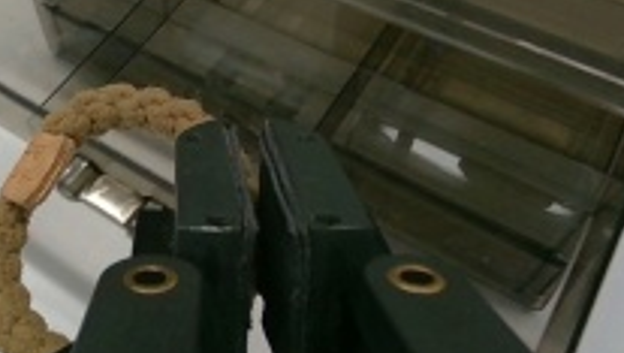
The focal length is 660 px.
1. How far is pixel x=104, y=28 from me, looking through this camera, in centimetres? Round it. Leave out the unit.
26
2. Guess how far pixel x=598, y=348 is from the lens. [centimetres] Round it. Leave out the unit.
25
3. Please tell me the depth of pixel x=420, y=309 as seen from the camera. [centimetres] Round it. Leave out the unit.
7
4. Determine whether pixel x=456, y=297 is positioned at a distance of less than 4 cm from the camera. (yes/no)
no
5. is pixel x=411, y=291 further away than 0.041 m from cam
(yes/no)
yes
